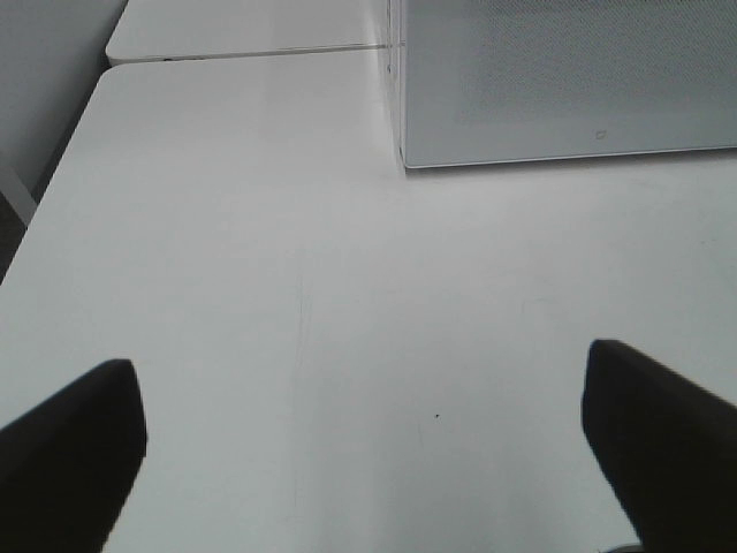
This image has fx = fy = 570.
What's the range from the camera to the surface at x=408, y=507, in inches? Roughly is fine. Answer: 14
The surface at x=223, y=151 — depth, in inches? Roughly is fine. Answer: 23
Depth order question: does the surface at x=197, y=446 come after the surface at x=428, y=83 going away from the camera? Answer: no
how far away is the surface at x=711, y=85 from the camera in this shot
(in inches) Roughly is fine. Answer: 19
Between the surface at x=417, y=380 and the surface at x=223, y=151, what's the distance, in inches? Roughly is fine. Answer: 13
